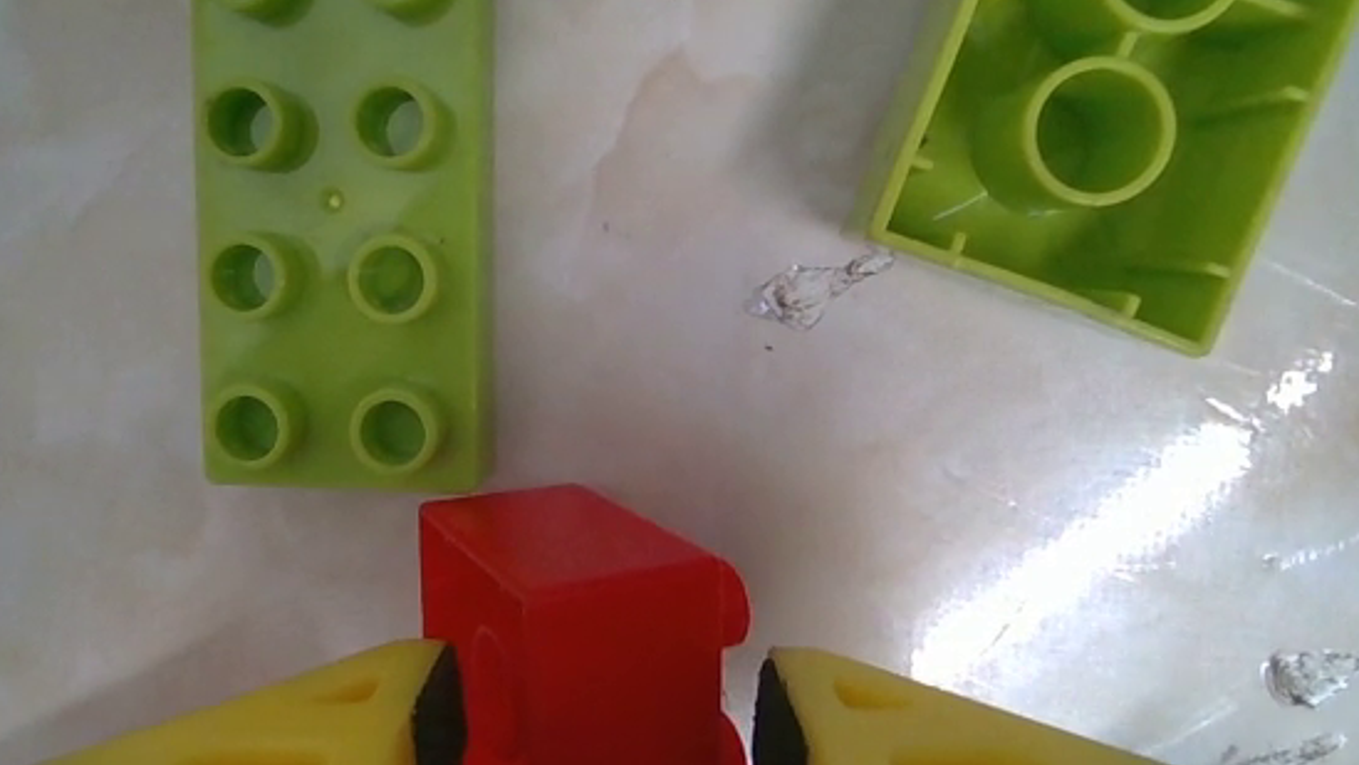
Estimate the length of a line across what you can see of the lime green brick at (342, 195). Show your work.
Actual size: about 3.2 cm
Edges: (199, 195), (488, 195)
Size in the image = 488 - 199 = 289 px
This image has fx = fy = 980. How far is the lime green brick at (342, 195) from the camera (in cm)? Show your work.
Depth = focal length * actual size / size in the image = 980 * 3.2 / 289 = 10.9 cm
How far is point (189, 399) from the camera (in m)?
0.12
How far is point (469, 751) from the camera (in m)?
0.09
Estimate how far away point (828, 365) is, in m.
0.11
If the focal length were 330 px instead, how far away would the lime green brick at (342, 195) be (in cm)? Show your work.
Depth = focal length * actual size / size in the image = 330 * 3.2 / 289 = 3.7 cm
